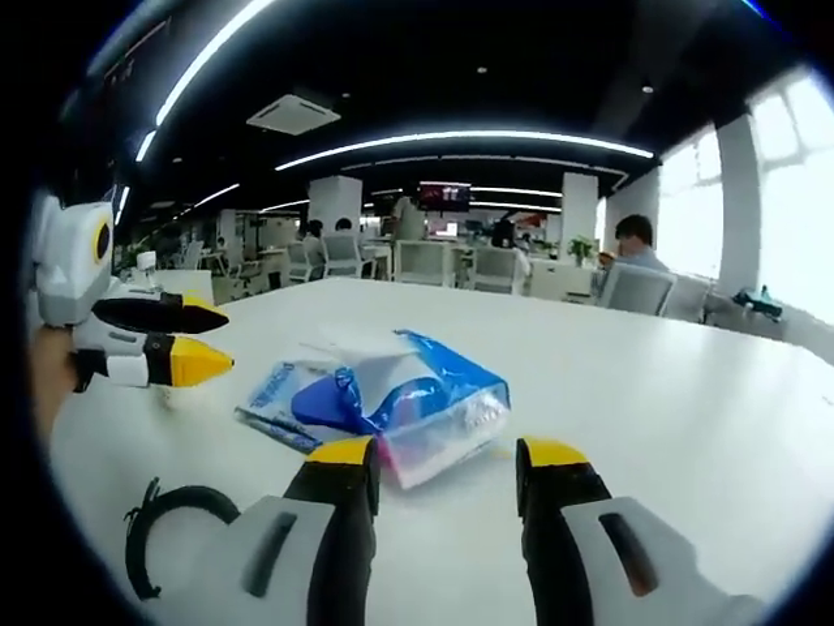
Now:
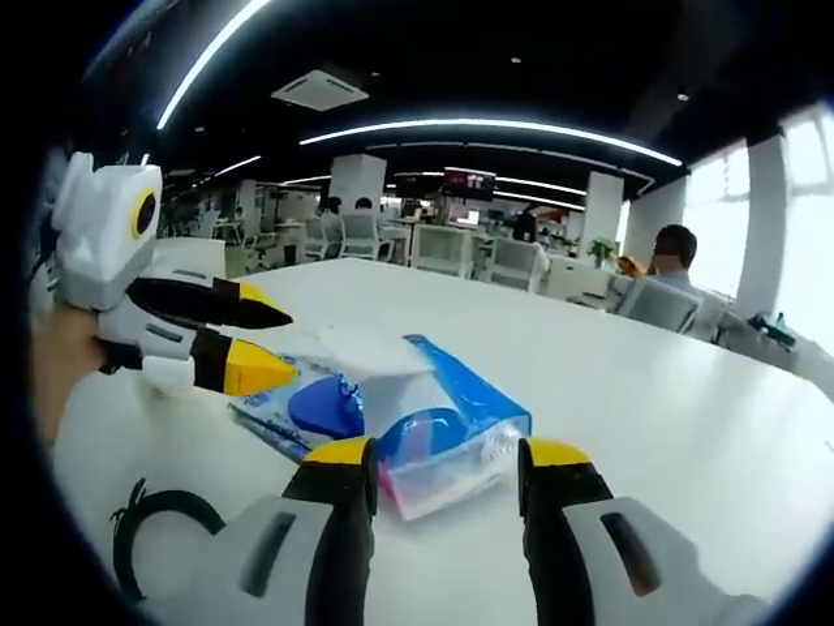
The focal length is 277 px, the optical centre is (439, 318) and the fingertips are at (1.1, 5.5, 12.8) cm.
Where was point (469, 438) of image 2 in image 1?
[452, 404]
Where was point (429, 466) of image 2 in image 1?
[419, 428]
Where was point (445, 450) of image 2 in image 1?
[432, 413]
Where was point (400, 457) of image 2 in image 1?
[393, 422]
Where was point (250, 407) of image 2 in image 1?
[256, 408]
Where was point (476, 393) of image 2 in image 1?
[456, 367]
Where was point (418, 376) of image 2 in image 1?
[403, 357]
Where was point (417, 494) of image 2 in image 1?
[413, 459]
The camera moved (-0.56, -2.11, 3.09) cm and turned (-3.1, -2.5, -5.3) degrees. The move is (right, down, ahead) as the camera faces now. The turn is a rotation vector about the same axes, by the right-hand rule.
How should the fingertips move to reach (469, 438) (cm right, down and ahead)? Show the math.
Same point in image 1: (452, 404)
Lens distortion: too large to triangulate
Estimated depth ≈ 14.8 cm
Right of the camera ≈ 1.7 cm
Down from the camera ≈ 6.9 cm
From the fingertips = (right, down, depth) − fingertips = (1.7, 6.9, 14.8) − (1.1, 5.5, 12.8) = (0.6, 1.4, 2.0) cm
Would the fingertips close on that exact spot? no
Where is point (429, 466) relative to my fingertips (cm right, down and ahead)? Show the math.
Same point in image 1: (419, 428)
Lens distortion: too large to triangulate
Estimated depth ≈ 13.8 cm
Right of the camera ≈ -0.6 cm
Down from the camera ≈ 8.2 cm
From the fingertips = (right, down, depth) − fingertips = (-0.6, 8.2, 13.8) − (1.1, 5.5, 12.8) = (-1.7, 2.7, 1.0) cm
Would the fingertips close on that exact spot? no
